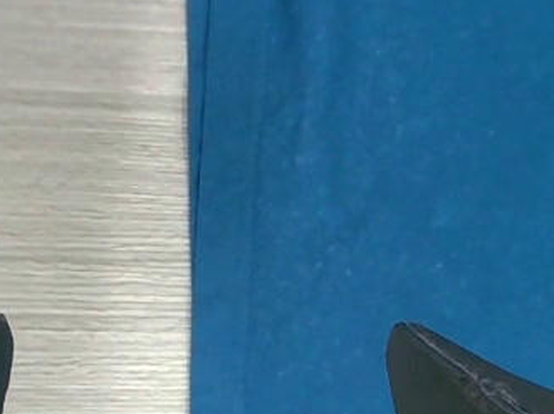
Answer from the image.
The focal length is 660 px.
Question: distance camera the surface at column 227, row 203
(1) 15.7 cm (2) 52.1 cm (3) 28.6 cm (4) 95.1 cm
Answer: (3) 28.6 cm

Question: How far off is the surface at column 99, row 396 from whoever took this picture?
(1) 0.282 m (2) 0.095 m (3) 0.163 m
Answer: (1) 0.282 m

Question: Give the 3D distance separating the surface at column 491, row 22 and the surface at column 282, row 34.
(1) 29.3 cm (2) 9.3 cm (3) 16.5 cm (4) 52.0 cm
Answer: (2) 9.3 cm

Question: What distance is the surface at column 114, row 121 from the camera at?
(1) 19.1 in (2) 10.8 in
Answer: (2) 10.8 in

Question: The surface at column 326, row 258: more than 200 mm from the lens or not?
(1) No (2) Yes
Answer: (2) Yes

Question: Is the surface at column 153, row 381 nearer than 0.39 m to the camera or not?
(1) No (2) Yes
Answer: (2) Yes

